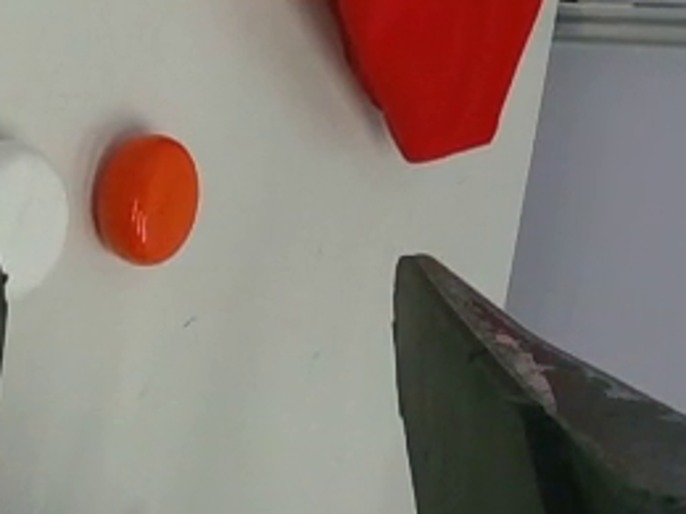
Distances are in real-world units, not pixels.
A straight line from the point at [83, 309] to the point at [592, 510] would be 31.2 cm long.
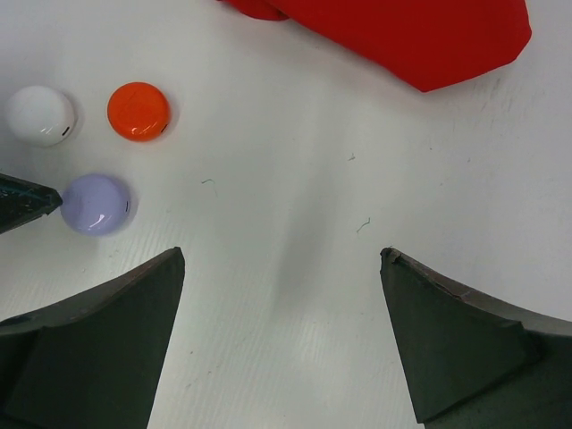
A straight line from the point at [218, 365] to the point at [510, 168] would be 30.1 cm long.
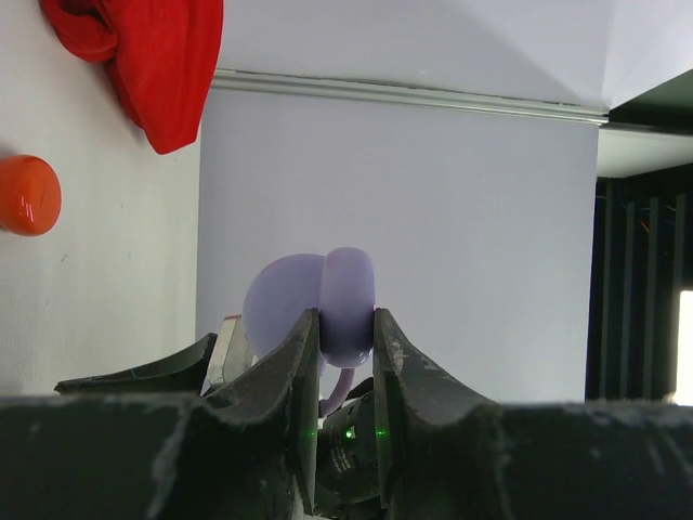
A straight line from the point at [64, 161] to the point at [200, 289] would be 58.5 cm long.
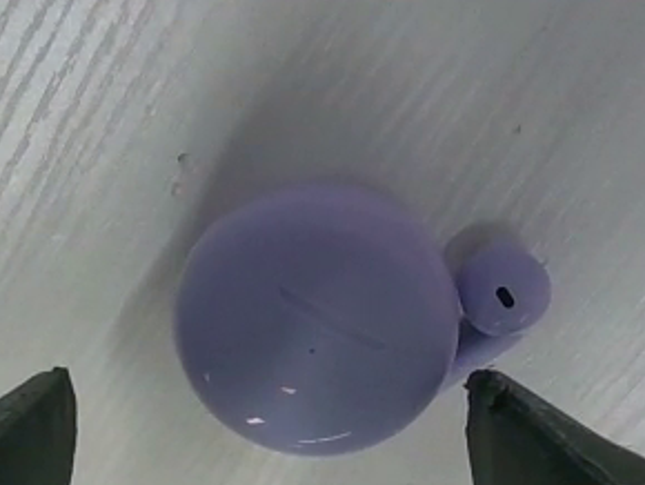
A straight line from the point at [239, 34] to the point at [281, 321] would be 4.8 cm long.
